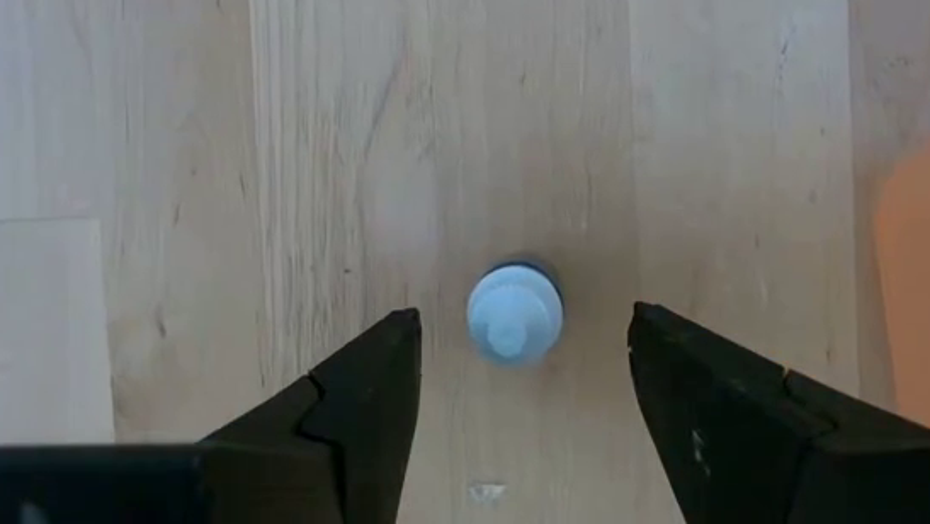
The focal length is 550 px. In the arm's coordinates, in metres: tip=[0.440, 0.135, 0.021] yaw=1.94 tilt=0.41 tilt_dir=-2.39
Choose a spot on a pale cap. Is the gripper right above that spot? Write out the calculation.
Pale cap: pixel (514, 317)
Where the gripper would land: (521, 319)
Gap right in the image ~ 0.001 m
Gap up in the image ~ 0.004 m
Image right, in the arm's axes = (cos(yaw), sin(yaw)) = (cos(1.94), sin(1.94)) = (-0.361, 0.933)
Image up, in the arm's axes = (-sin(yaw), cos(yaw)) = (-0.933, -0.361)
Move = gap right * image right + gap up * image up = 0.001 * (-0.361, 0.933) + 0.004 * (-0.933, -0.361) = (-0.004, -0.001) m
New position = tip + move = (0.440, 0.135) + (-0.004, -0.001) = (0.436, 0.134) m
Distance to move = sqrt((-0.004)**2 + (-0.001)**2) = 0.004 m
Lined up (within 0.02 m)? 0.004 < 0.02, so yes
